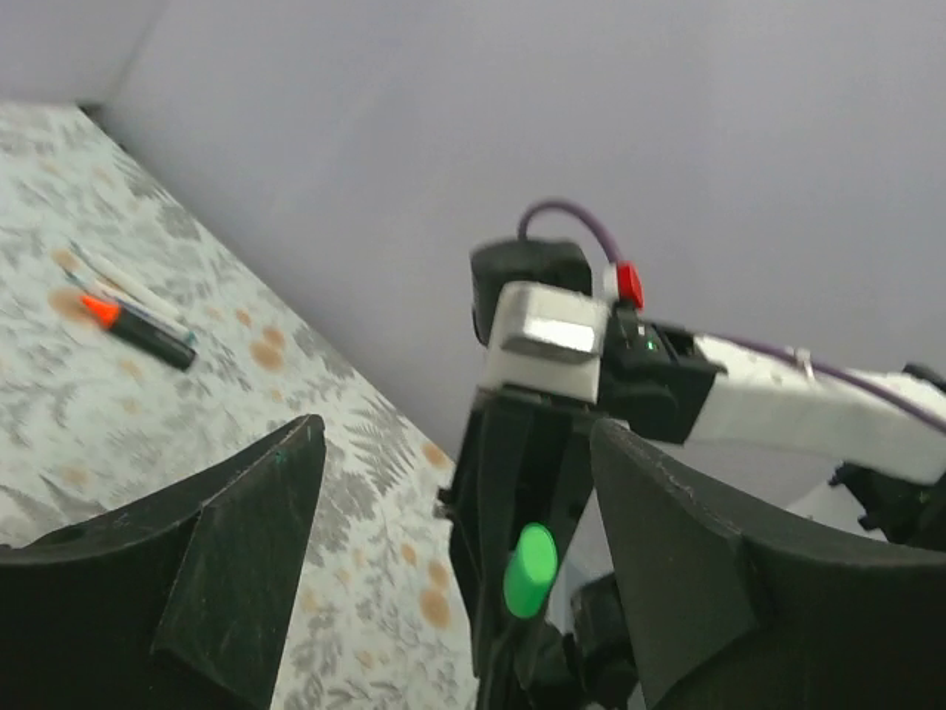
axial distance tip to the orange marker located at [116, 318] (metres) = 0.244
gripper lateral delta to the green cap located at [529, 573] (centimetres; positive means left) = -2.8
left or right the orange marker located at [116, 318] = left
